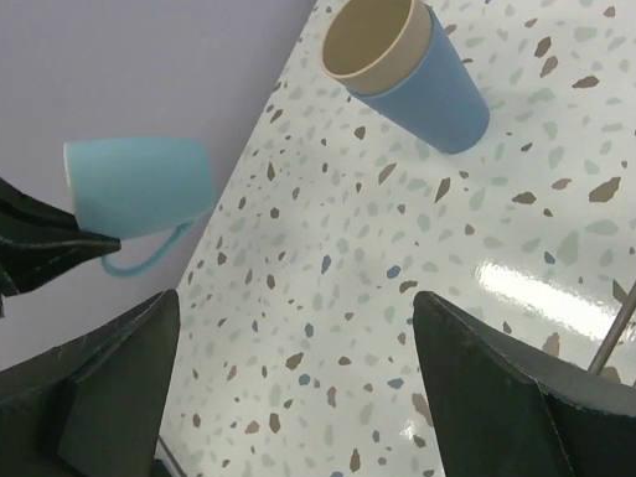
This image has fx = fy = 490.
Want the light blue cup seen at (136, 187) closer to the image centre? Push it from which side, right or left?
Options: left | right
left
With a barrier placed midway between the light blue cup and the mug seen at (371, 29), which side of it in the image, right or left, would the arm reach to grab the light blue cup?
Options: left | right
left
